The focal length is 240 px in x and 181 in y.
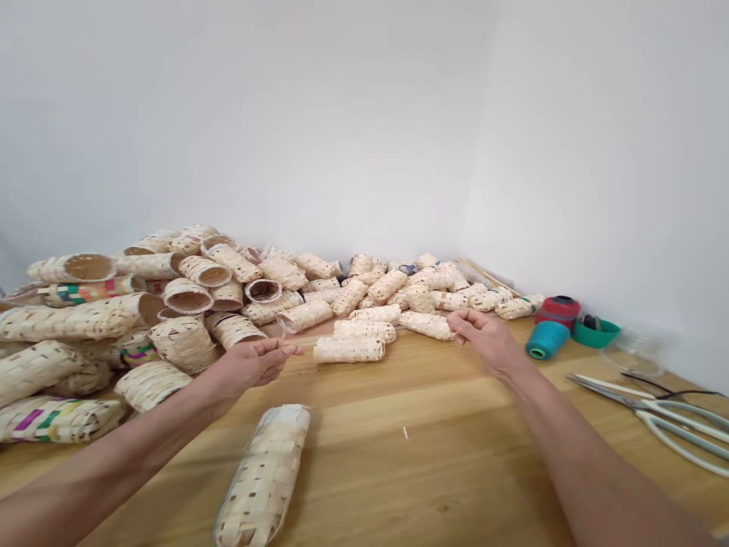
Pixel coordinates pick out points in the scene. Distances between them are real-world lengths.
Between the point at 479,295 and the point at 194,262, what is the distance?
2.036ft

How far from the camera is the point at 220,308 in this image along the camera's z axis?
21.08 inches

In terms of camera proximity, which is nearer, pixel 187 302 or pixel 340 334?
pixel 340 334

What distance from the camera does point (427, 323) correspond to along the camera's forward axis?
17.87 inches

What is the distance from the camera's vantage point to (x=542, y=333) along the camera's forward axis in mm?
404

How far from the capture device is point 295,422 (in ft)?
0.868

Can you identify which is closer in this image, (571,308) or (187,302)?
(571,308)

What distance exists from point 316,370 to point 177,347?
212 millimetres

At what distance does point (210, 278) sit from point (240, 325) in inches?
6.29

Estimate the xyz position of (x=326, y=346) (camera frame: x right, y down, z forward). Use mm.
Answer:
(-60, 159, 399)

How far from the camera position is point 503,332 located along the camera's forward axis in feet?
0.927

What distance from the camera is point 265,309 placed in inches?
21.08

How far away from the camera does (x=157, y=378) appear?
13.52 inches

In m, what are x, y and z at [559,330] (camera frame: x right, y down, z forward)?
(0.355, 0.137, 0.405)

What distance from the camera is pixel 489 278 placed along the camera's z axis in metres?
0.682

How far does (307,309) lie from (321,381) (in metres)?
0.198

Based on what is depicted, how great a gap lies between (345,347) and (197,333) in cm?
22.9

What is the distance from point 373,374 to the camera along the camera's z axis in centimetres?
38.4

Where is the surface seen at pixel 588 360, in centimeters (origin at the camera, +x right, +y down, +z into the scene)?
(38.5, 19.8, 37.7)

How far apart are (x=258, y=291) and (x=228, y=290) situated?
98 millimetres
